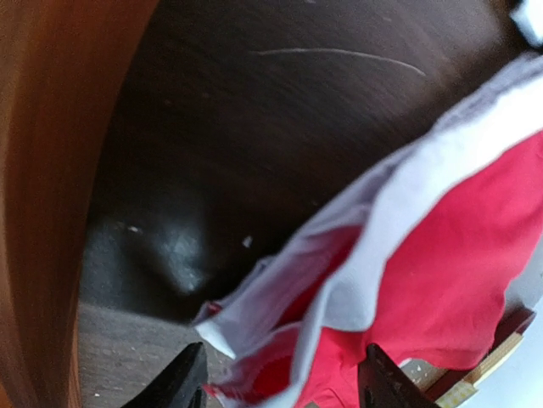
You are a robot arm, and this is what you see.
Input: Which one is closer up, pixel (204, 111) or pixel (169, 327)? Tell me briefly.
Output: Pixel (204, 111), it seems.
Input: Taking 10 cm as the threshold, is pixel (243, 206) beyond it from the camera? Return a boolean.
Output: False
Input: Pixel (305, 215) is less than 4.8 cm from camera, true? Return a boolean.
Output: False
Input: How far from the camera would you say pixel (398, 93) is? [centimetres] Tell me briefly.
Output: Looks like 8 cm.
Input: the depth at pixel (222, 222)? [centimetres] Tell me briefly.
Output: Somewhere near 8 cm.
